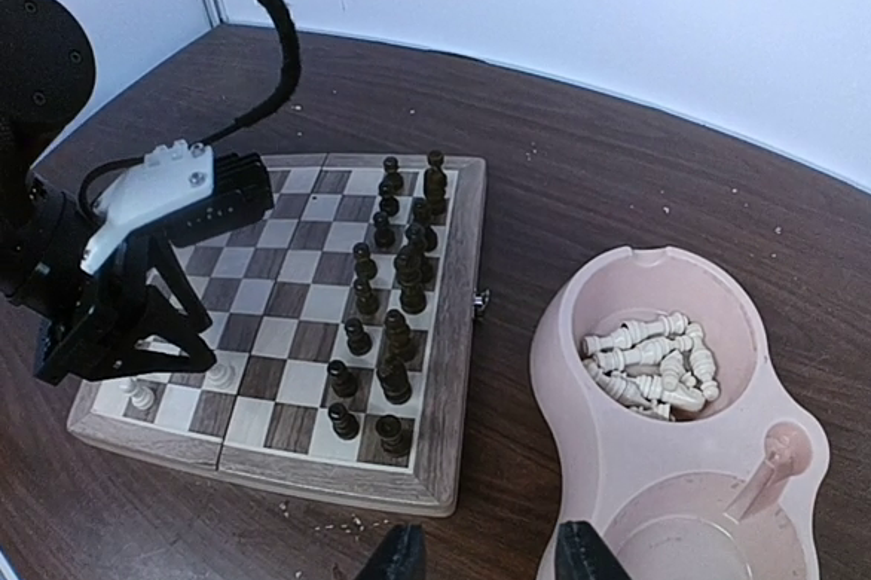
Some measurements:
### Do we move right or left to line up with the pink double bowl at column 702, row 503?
right

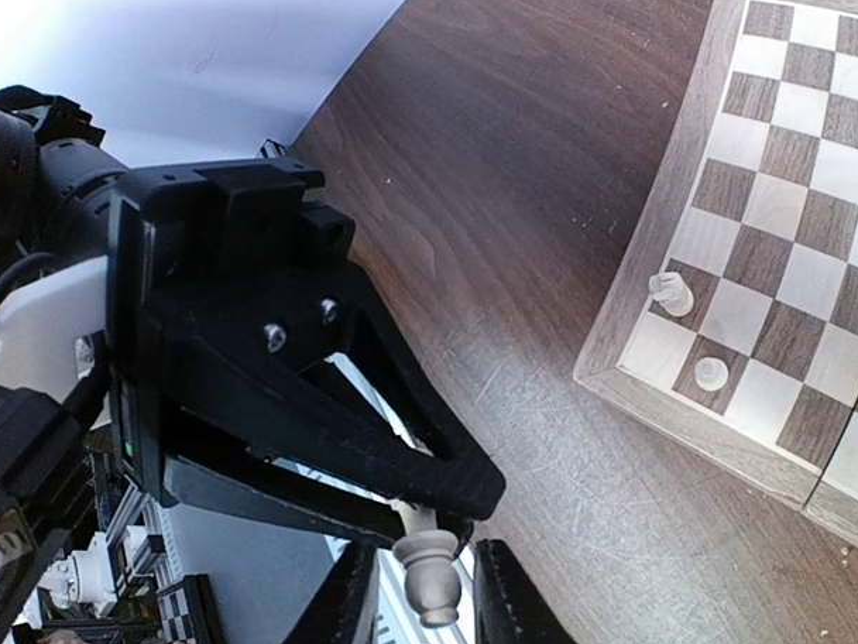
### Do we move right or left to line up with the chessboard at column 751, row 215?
right

